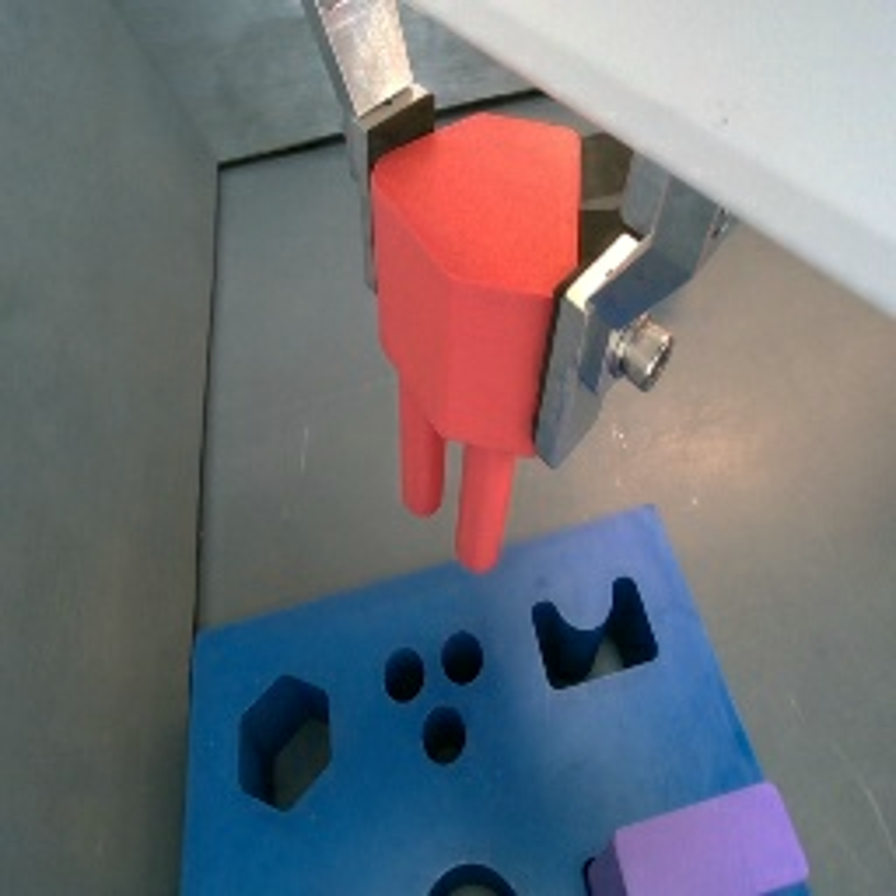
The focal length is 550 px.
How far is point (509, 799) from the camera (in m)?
0.217
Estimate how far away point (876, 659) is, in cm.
28.1
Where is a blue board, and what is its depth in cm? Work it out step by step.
Location: (474, 726)
Edge pixels: (186, 821), (718, 671)
Apparent span = sqrt((718 - 186)**2 + (821 - 671)**2) = 553 px
Real span ~ 22.8 cm
Distance = focal length * real span / apparent span = 550 * 22.8 / 553 = 22.7 cm
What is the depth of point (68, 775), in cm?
23.5
